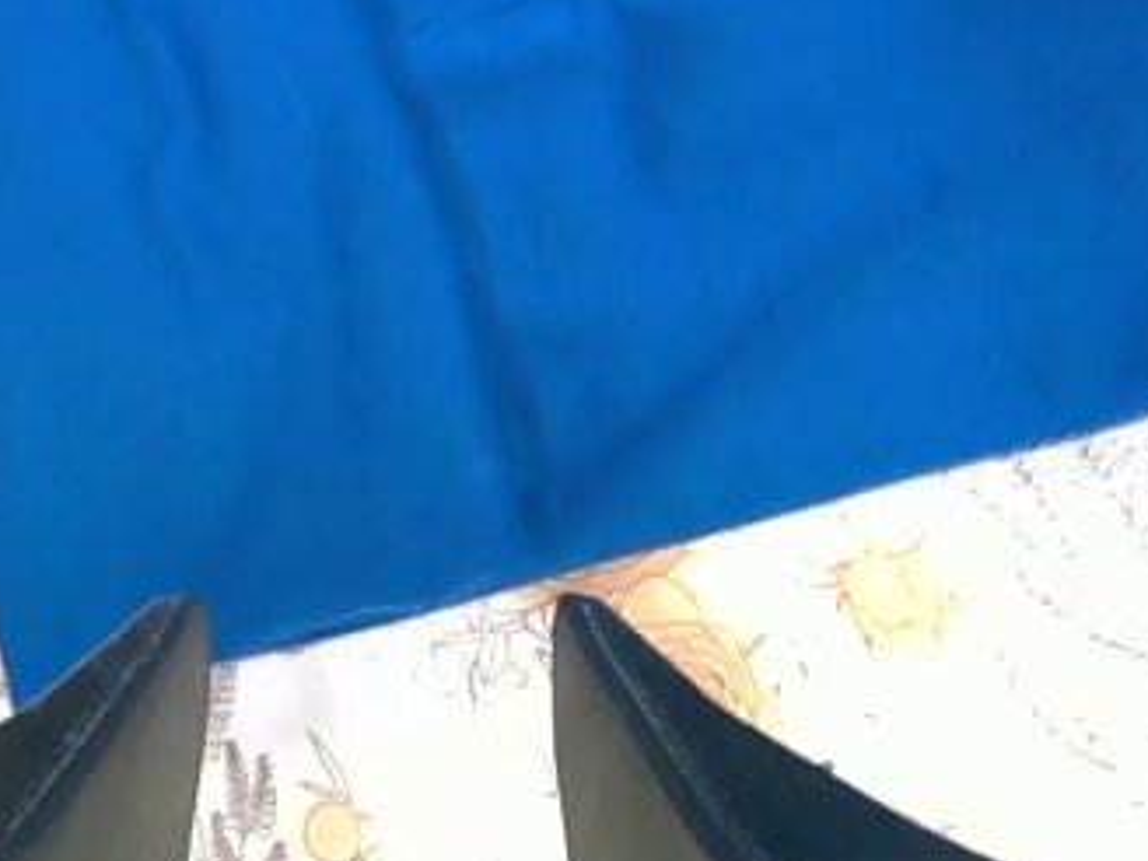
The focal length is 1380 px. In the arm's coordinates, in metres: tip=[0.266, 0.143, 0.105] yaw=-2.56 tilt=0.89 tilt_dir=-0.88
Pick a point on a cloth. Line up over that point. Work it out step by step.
Cloth: at (540, 89)
Spot straight below the gripper: (451, 571)
Error right in the image ≈ 0.016 m
Error up in the image ≈ 0.082 m
Image right, in the arm's axes = (cos(yaw), sin(yaw)) = (cos(-2.56), sin(-2.56)) = (-0.836, -0.549)
Image up, in the arm's axes = (-sin(yaw), cos(yaw)) = (0.549, -0.836)
Move = error right · image right + error up · image up = 0.016 · (-0.836, -0.549) + 0.082 · (0.549, -0.836) = (0.032, -0.077) m
New position = tip + move = (0.266, 0.143) + (0.032, -0.077) = (0.298, 0.066) m
Distance to move = √(0.032² + (-0.077)²) = 0.083 m
Already lined up (within 0.02 m)? 0.083 ≥ 0.02, so no
